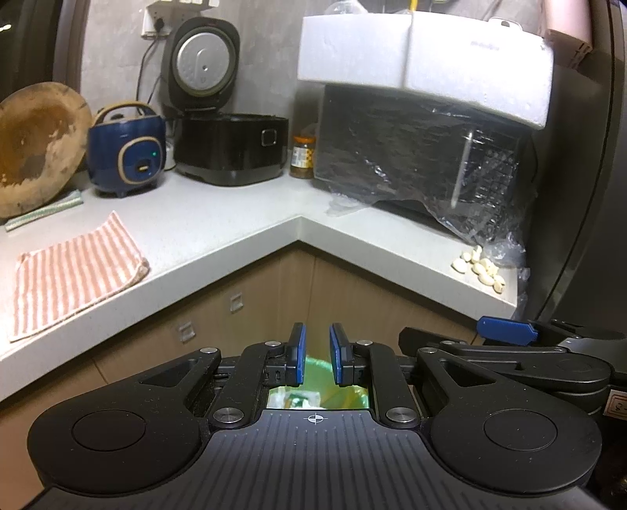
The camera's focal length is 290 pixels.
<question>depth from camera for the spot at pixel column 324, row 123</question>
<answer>0.642 meters</answer>
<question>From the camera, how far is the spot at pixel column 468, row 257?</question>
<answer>0.484 meters</answer>
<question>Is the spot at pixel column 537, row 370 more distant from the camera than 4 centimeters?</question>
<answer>yes</answer>
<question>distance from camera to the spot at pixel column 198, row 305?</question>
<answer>0.447 meters</answer>
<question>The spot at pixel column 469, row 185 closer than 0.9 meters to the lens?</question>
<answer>yes</answer>
